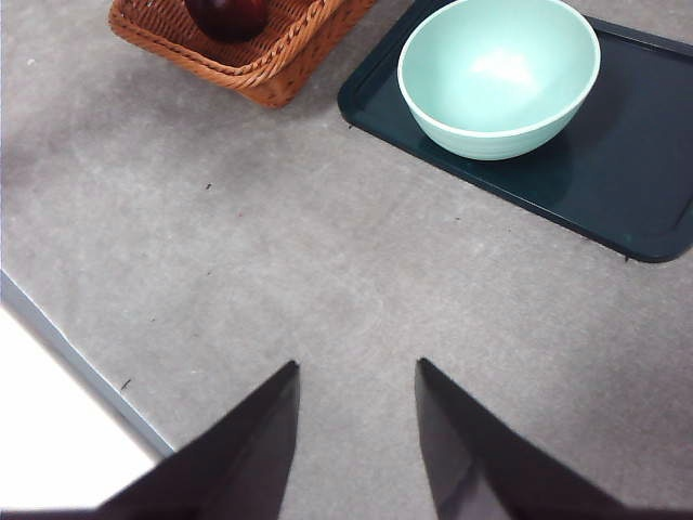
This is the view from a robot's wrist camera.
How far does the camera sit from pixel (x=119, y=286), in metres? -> The camera is 0.37 m from pixel (x=119, y=286).
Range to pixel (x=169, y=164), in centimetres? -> Around 41 cm.
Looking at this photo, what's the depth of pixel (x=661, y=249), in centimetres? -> Somewhere near 29 cm.
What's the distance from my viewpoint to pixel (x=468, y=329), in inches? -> Close to 12 in.
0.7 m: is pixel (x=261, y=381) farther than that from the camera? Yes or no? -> no
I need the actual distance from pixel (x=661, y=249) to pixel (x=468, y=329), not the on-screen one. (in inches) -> 5 in or so.
